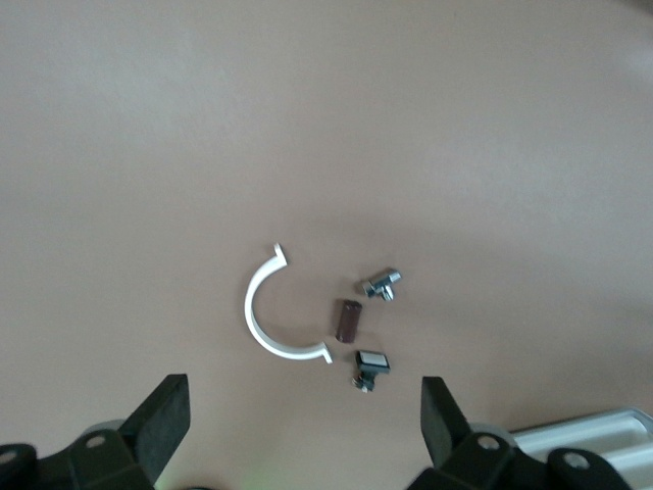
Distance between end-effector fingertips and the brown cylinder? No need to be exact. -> 44 cm from the fingertips.
